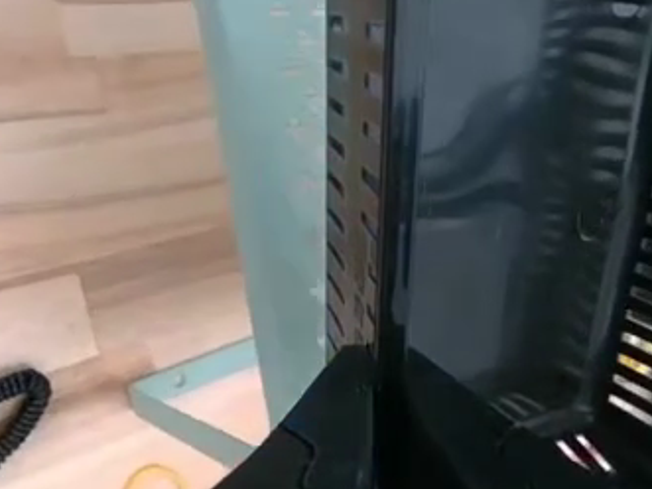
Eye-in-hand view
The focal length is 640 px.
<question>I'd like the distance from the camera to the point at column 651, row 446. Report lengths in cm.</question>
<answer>19.4</answer>
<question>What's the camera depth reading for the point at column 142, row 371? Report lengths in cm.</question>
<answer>31.9</answer>
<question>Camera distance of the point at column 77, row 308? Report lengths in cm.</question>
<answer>29.8</answer>
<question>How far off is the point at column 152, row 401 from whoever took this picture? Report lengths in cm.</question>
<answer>28.8</answer>
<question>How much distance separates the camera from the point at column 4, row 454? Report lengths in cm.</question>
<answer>27.5</answer>
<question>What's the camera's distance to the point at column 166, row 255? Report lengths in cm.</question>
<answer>32.3</answer>
